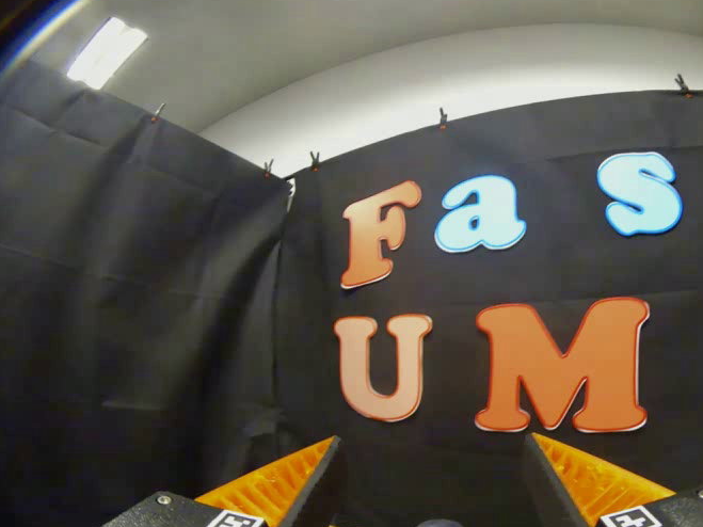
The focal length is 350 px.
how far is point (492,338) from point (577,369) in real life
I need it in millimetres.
203 mm.
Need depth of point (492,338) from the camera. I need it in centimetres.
69.1 cm.
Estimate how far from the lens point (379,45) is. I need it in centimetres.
202.3 cm.
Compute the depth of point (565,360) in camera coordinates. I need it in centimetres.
56.5 cm.
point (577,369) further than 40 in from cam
No.
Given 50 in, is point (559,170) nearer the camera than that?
Yes.
